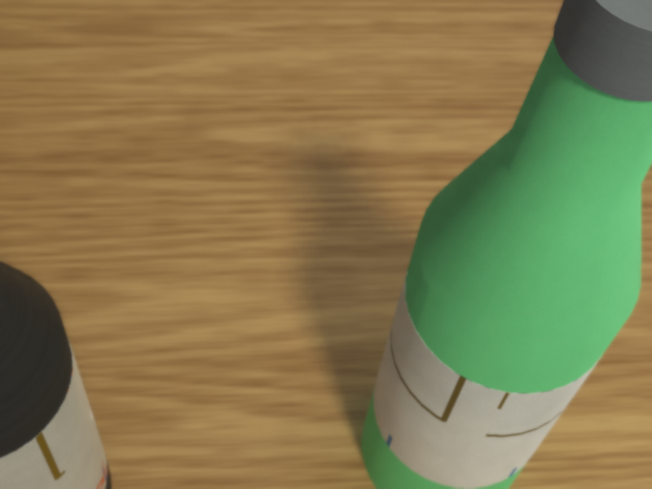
Input: I need to know which is nearer the camera, the point at (x=578, y=373) or the point at (x=394, y=477).
Output: Comparing the point at (x=578, y=373) and the point at (x=394, y=477), the smaller distance from the camera belongs to the point at (x=578, y=373).
Input: How far into the scene is the point at (x=579, y=403), counting from the camera? In centimeters, please.
Output: The range from the camera to the point at (x=579, y=403) is 38.0 centimeters.
Input: Between the point at (x=394, y=477) and the point at (x=94, y=341), what's the distance? In centimeters, please.
Output: As the crow flies, the point at (x=394, y=477) to the point at (x=94, y=341) is 13.3 centimeters.
Input: What depth would a depth sensor at the camera report for the point at (x=344, y=372)? In centimeters, please.
Output: The depth of the point at (x=344, y=372) is 38.0 centimeters.
